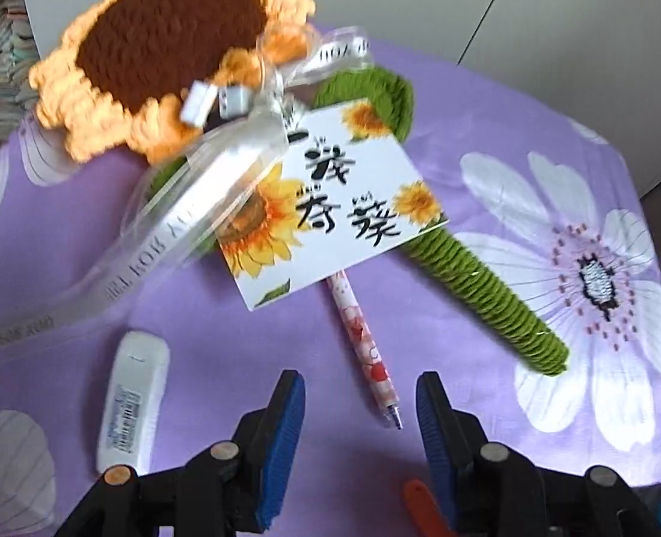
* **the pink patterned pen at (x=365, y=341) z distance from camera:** 0.171 meters
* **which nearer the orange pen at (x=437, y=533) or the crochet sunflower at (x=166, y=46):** the orange pen
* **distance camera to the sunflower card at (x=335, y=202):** 0.176 meters
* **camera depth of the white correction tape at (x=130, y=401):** 0.132 meters
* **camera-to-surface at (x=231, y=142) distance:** 0.148 meters
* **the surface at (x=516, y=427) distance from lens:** 0.171 meters
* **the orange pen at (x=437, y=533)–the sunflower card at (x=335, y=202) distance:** 0.167 meters
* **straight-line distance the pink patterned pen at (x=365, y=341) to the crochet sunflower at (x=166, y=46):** 0.195 meters
